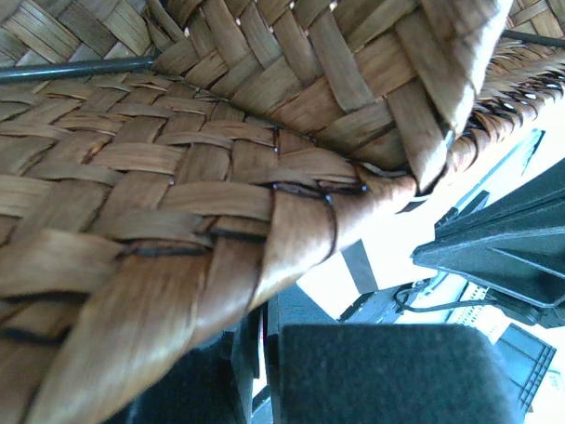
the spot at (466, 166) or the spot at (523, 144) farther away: spot at (523, 144)
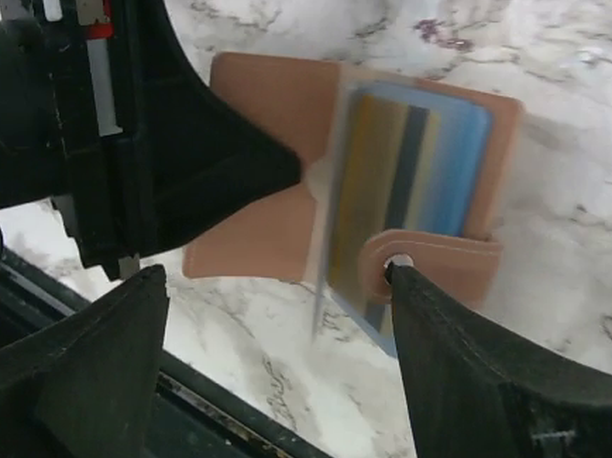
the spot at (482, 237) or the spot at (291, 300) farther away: spot at (291, 300)
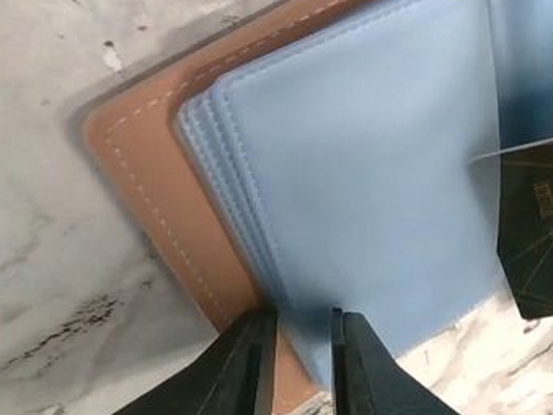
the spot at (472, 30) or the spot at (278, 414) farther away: spot at (278, 414)
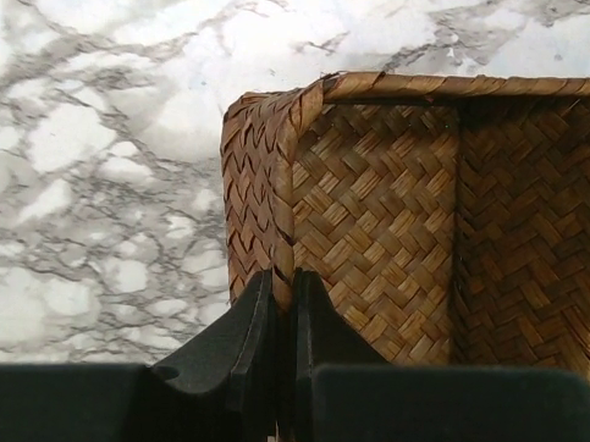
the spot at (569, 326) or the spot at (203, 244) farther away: spot at (203, 244)
